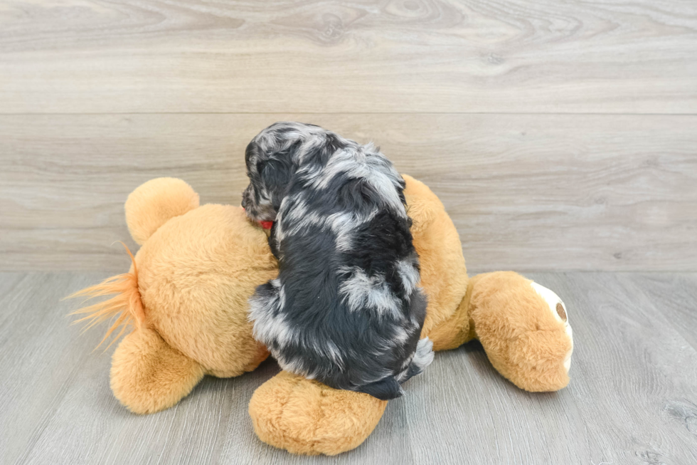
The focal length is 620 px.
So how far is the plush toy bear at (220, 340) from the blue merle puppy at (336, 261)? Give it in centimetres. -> 15.4 cm
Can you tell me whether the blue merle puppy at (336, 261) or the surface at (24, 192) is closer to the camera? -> the blue merle puppy at (336, 261)
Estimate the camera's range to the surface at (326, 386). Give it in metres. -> 0.548 m
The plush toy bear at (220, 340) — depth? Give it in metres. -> 0.593 m
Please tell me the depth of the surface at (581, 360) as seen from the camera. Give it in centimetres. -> 67.8 cm
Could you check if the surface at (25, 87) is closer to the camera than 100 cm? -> yes
